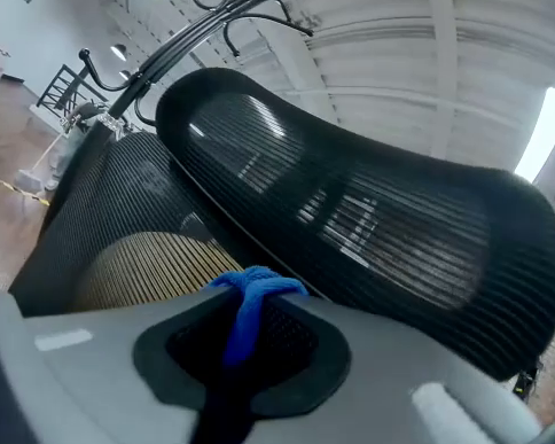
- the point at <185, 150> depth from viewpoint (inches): 6.1
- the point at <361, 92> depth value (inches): 68.6
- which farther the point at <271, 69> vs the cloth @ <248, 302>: point at <271, 69>
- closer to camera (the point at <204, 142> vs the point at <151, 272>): point at <151, 272>
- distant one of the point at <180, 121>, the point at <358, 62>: point at <358, 62>
